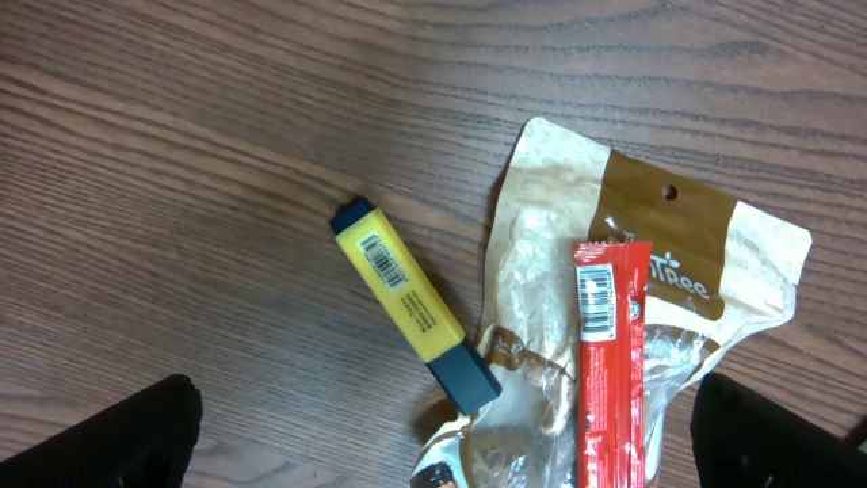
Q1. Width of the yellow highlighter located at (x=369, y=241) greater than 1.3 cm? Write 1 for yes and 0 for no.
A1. 1

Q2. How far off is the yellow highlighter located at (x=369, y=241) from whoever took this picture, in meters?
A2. 0.204 m.

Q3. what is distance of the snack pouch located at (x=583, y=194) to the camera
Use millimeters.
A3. 202 mm.

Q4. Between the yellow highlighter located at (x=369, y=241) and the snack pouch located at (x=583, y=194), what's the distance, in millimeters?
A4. 101 mm.

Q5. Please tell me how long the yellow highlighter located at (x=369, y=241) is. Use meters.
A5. 0.117 m.

